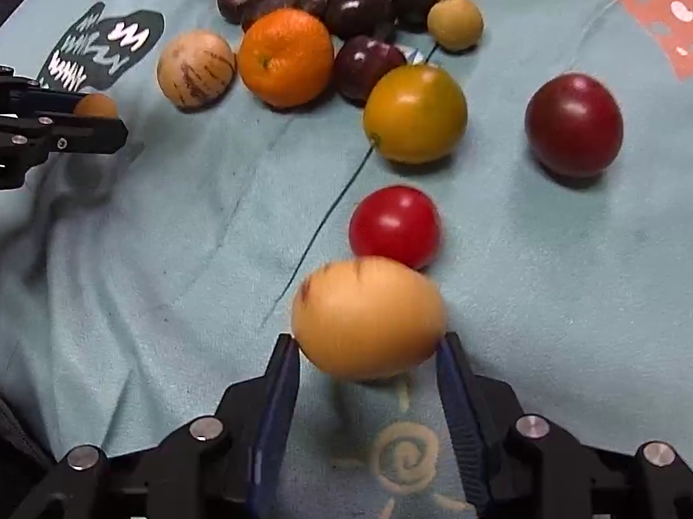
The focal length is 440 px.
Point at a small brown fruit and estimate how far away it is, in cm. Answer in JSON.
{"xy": [97, 104], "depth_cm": 17.7}
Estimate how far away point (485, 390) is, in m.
0.09
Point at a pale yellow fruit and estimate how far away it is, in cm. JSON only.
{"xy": [368, 319], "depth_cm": 10.9}
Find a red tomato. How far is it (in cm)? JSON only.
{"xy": [395, 228], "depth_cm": 14.0}
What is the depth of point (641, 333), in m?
0.13
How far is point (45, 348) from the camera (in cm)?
16.1
